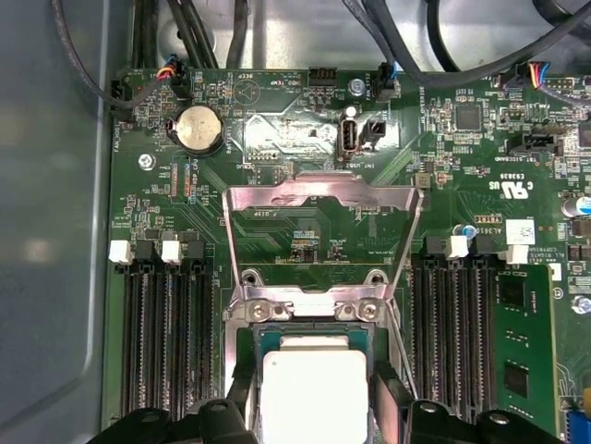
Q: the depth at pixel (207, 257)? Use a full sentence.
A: The depth of pixel (207, 257) is 156 mm.
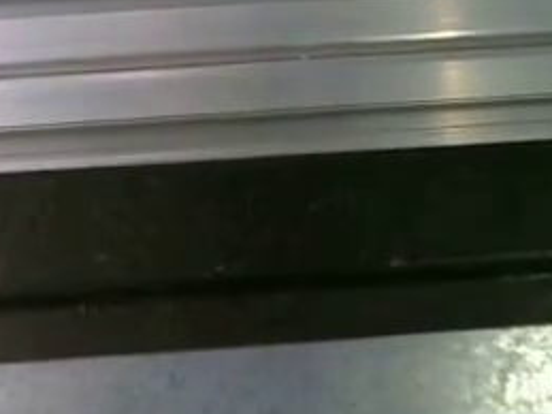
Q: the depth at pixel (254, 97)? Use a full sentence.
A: The depth of pixel (254, 97) is 238 mm.
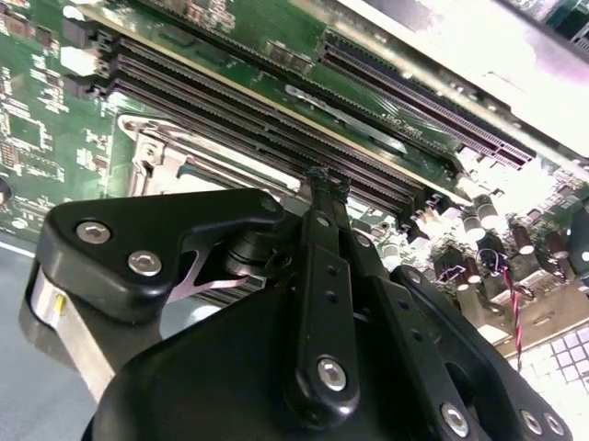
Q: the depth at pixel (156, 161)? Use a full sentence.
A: The depth of pixel (156, 161) is 161 mm.
